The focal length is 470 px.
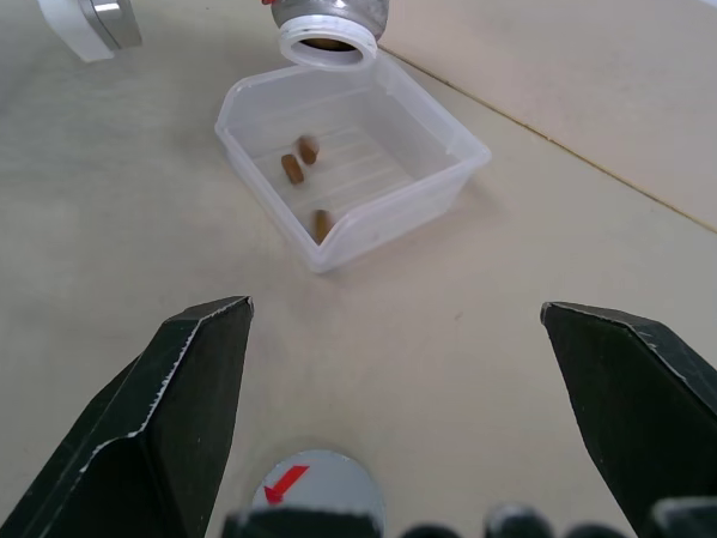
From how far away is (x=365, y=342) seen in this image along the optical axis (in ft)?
0.693

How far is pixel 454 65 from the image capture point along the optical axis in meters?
0.370

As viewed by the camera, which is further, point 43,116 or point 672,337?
point 43,116

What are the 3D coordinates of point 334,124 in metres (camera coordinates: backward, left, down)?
(-0.297, 0.015, -0.091)

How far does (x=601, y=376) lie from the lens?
0.260ft

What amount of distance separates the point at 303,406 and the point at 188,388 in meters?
0.126

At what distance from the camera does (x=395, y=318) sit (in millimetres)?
222

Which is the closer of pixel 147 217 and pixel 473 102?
pixel 147 217

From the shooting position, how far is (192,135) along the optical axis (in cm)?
26.6

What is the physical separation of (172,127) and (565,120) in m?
0.275

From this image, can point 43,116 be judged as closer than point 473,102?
Yes

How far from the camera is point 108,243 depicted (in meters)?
0.214

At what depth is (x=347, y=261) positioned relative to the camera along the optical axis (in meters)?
0.238

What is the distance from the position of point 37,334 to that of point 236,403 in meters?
0.134

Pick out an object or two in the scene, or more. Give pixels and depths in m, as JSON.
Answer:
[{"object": "box", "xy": [344, 173], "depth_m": 0.277}]

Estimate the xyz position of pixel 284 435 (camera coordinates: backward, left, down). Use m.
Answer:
(-0.180, 0.028, 0.064)

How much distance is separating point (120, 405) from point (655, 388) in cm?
7.4

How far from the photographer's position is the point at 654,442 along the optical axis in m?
0.067
